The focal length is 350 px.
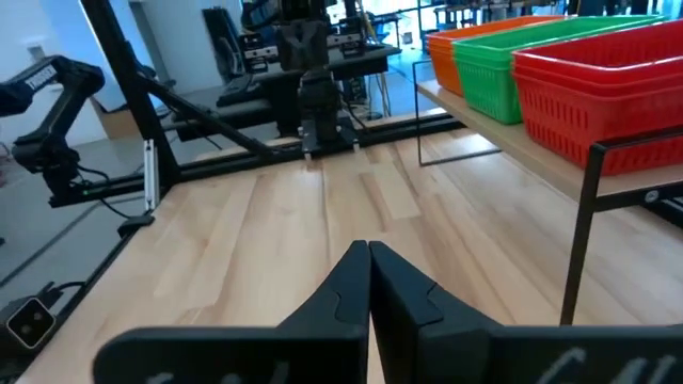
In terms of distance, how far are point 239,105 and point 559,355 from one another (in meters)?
1.130

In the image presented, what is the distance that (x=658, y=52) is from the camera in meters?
0.276

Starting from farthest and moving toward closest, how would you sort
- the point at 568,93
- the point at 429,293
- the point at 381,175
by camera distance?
1. the point at 381,175
2. the point at 568,93
3. the point at 429,293

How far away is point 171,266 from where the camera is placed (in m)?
0.477

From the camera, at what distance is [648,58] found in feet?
0.909

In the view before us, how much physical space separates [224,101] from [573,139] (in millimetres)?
1051

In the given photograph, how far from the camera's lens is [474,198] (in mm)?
492

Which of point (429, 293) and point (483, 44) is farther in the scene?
point (483, 44)

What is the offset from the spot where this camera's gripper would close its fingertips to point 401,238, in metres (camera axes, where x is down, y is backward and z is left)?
(0.036, -0.331, -0.065)

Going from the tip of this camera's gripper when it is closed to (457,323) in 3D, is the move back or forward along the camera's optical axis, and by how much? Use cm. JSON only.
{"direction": "back", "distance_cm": 5.0}

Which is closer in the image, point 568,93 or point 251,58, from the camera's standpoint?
point 568,93

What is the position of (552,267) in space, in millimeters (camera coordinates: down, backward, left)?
(74, -354, -216)

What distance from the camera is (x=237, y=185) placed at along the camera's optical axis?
682 millimetres

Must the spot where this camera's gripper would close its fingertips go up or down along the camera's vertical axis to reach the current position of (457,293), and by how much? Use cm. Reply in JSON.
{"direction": "down", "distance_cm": 7.9}

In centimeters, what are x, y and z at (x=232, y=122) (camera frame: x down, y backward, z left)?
(-21.9, -104.9, 33.0)

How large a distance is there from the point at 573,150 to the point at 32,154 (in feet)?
2.885

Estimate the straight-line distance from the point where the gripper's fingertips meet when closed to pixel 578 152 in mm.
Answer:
196

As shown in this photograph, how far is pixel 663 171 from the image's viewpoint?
0.211 m

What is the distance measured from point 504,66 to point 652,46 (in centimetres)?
11.0

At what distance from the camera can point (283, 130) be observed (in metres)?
1.034

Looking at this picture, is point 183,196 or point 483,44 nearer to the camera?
point 483,44

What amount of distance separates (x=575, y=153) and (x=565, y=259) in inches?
6.95

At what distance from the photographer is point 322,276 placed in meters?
0.402

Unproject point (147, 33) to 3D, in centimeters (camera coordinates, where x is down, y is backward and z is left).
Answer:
(-204.8, -438.1, 246.1)

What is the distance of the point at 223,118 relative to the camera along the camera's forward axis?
41.33 inches

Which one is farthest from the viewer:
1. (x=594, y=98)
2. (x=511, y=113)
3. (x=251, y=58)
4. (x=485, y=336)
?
(x=251, y=58)

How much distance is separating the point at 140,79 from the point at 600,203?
74.9cm
